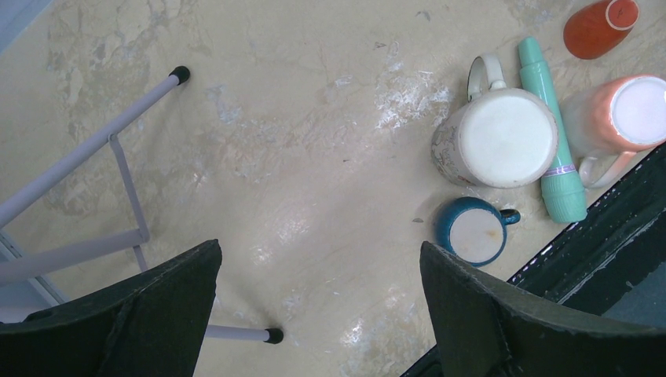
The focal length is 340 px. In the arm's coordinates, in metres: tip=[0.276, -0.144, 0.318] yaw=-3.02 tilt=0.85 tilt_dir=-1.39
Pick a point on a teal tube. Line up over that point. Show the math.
Teal tube: pixel (563, 190)
Spot straight below the gripper: (344, 210)
Gap right in the image ≈ 0.264 m
Gap up in the image ≈ 0.028 m
Image right, in the arm's axes = (cos(yaw), sin(yaw)) = (cos(-3.02), sin(-3.02)) = (-0.993, -0.121)
Image up, in the arm's axes = (-sin(yaw), cos(yaw)) = (0.121, -0.993)
Move = gap right × image right + gap up × image up = 0.264 × (-0.993, -0.121) + 0.028 × (0.121, -0.993) = (-0.259, -0.060) m
New position = tip + move = (0.276, -0.144) + (-0.259, -0.060) = (0.017, -0.204) m
Length of the move = √((-0.259)² + (-0.060)²) = 0.266 m
Lined up before the move (within 0.02 m)? 0.266 ≥ 0.02, so no
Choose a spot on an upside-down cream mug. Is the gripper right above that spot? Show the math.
Upside-down cream mug: pixel (503, 137)
Spot straight below the gripper: (344, 210)
Gap right in the image ≈ 0.161 m
Gap up in the image ≈ 0.079 m
Image right, in the arm's axes = (cos(yaw), sin(yaw)) = (cos(-3.02), sin(-3.02)) = (-0.993, -0.121)
Image up, in the arm's axes = (-sin(yaw), cos(yaw)) = (0.121, -0.993)
Move = gap right × image right + gap up × image up = 0.161 × (-0.993, -0.121) + 0.079 × (0.121, -0.993) = (-0.150, -0.098) m
New position = tip + move = (0.276, -0.144) + (-0.150, -0.098) = (0.126, -0.242) m
Length of the move = √((-0.150)² + (-0.098)²) = 0.179 m
Lined up (within 0.02 m)? 0.179 ≥ 0.02, so no
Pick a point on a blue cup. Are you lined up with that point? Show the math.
Blue cup: pixel (471, 231)
Spot straight below the gripper: (344, 210)
Gap right in the image ≈ 0.147 m
Gap up in the image ≈ -0.019 m
Image right, in the arm's axes = (cos(yaw), sin(yaw)) = (cos(-3.02), sin(-3.02)) = (-0.993, -0.121)
Image up, in the arm's axes = (-sin(yaw), cos(yaw)) = (0.121, -0.993)
Move = gap right × image right + gap up × image up = 0.147 × (-0.993, -0.121) + (-0.019) × (0.121, -0.993) = (-0.148, 0.001) m
New position = tip + move = (0.276, -0.144) + (-0.148, 0.001) = (0.128, -0.143) m
Length of the move = √((-0.148)² + 0.001²) = 0.148 m
Lined up (within 0.02 m)? 0.148 ≥ 0.02, so no
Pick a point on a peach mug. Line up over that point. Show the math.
Peach mug: pixel (620, 114)
Spot straight below the gripper: (344, 210)
Gap right in the image ≈ 0.292 m
Gap up in the image ≈ 0.108 m
Image right, in the arm's axes = (cos(yaw), sin(yaw)) = (cos(-3.02), sin(-3.02)) = (-0.993, -0.121)
Image up, in the arm's axes = (-sin(yaw), cos(yaw)) = (0.121, -0.993)
Move = gap right × image right + gap up × image up = 0.292 × (-0.993, -0.121) + 0.108 × (0.121, -0.993) = (-0.277, -0.143) m
New position = tip + move = (0.276, -0.144) + (-0.277, -0.143) = (-0.001, -0.287) m
Length of the move = √((-0.277)² + (-0.143)²) = 0.312 m
Lined up before the move (within 0.02 m)? 0.312 ≥ 0.02, so no
